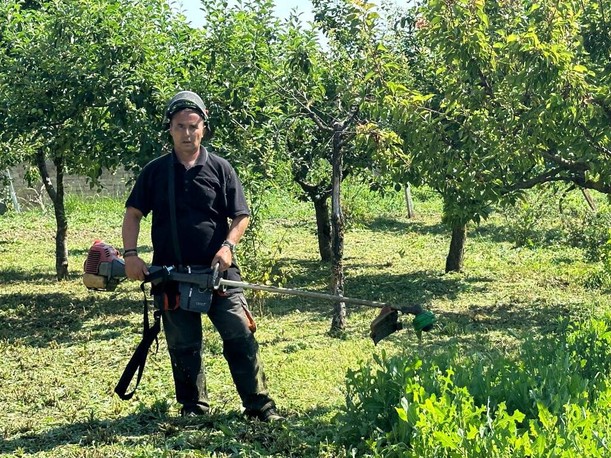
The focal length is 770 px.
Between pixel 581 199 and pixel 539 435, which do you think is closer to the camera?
pixel 539 435

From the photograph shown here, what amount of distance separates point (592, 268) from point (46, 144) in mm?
7092

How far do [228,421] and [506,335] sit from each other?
391 centimetres

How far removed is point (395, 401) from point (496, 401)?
1.82 ft

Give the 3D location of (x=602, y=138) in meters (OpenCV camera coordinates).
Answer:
(2.41, -0.74, 6.27)

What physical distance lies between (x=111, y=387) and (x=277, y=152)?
2.96 m

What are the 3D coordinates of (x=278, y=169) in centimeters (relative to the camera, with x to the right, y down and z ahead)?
(-27, -60, 775)

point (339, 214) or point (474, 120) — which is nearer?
point (474, 120)

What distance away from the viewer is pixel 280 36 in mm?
7836

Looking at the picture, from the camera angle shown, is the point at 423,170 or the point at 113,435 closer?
the point at 113,435

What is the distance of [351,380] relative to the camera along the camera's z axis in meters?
4.39

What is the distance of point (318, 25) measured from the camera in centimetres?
765

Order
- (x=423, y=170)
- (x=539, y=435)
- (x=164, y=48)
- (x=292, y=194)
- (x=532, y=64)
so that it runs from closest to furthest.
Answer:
(x=539, y=435), (x=532, y=64), (x=423, y=170), (x=164, y=48), (x=292, y=194)

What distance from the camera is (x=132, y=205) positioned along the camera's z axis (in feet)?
15.6

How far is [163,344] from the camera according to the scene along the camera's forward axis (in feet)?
24.0

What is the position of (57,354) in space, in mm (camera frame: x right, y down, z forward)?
(-2282, 1156, 7102)

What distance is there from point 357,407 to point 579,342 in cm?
152

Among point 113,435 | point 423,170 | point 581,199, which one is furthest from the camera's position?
point 581,199

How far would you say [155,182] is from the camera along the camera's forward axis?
187 inches

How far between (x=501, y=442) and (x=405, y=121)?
12.1 feet

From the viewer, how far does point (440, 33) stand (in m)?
6.02

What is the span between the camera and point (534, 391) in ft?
12.3

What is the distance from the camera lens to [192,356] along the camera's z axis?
4.78 m
